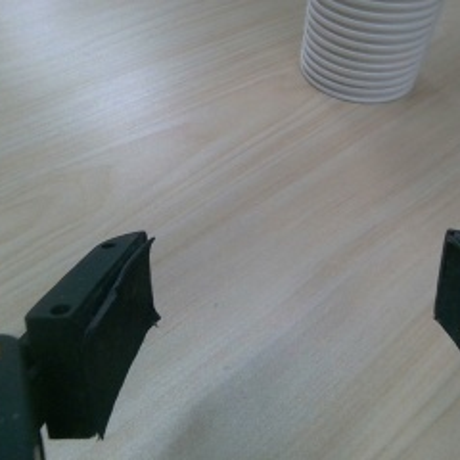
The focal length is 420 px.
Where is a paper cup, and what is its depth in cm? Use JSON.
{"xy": [367, 35], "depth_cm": 21.4}
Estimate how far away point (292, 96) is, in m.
0.25
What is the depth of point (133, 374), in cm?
14.5
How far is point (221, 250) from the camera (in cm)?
17.8
